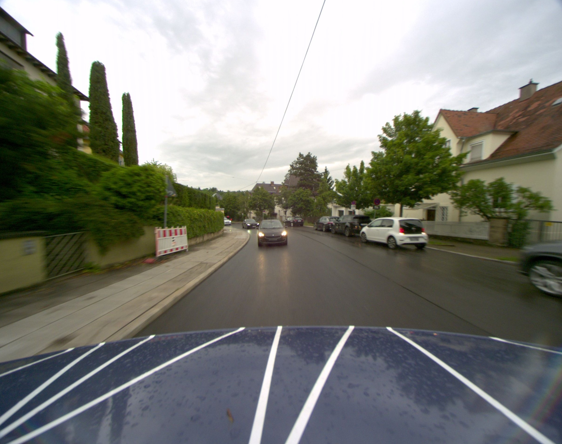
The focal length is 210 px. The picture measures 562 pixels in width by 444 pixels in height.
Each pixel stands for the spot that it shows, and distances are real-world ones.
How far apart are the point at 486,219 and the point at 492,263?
7221mm

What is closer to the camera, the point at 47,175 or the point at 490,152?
the point at 47,175

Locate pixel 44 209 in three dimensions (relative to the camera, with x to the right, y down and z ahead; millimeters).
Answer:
(-6408, -342, 5730)

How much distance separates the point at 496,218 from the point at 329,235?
1004cm

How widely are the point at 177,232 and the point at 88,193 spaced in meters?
3.04

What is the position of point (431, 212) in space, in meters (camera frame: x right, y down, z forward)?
(13.00, -0.84, 18.36)

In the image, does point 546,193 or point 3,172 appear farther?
point 546,193

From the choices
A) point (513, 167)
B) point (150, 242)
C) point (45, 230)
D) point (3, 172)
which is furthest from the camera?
point (513, 167)

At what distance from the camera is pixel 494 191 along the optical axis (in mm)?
12054

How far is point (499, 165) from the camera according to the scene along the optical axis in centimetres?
1329

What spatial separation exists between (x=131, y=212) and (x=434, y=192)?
46.6ft

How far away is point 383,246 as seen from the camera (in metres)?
11.5

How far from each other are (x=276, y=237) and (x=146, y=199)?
6465 millimetres

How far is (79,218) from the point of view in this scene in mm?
5364

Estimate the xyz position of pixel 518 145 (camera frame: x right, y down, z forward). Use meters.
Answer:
(14.68, -4.73, 13.13)

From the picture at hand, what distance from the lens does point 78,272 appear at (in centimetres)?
564

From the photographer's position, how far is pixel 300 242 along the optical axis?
1357 cm

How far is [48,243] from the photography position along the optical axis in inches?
215

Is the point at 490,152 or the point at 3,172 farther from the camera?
the point at 490,152

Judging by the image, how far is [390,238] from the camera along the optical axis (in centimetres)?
984

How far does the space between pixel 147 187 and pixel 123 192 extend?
0.62 meters

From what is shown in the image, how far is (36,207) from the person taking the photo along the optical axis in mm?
6099

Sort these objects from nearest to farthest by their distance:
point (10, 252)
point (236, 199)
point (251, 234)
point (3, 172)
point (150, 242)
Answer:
point (3, 172) → point (10, 252) → point (150, 242) → point (251, 234) → point (236, 199)
